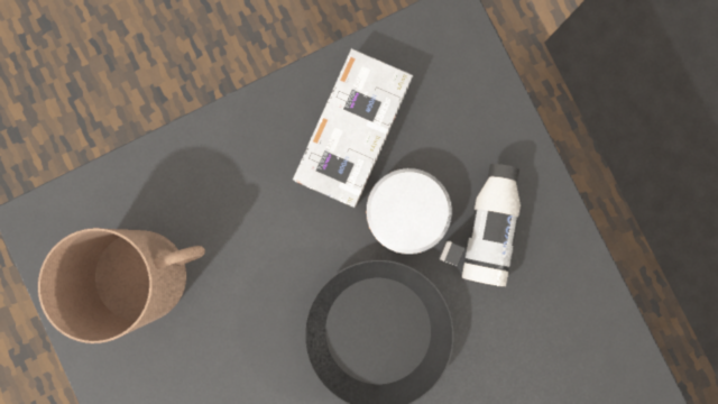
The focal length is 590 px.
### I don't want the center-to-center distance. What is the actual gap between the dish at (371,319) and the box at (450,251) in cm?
about 2 centimeters

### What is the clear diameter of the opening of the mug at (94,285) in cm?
about 10 centimeters

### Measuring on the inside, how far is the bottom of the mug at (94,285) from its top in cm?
about 10 centimeters

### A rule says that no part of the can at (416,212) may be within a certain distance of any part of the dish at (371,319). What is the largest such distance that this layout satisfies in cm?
about 1 centimeter

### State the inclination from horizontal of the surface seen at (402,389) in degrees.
about 54 degrees

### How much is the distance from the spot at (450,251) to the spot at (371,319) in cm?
about 11 centimeters

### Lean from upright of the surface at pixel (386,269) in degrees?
about 36 degrees

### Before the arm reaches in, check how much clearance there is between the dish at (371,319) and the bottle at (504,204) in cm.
about 3 centimeters

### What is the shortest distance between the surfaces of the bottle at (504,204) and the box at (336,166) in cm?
about 11 centimeters

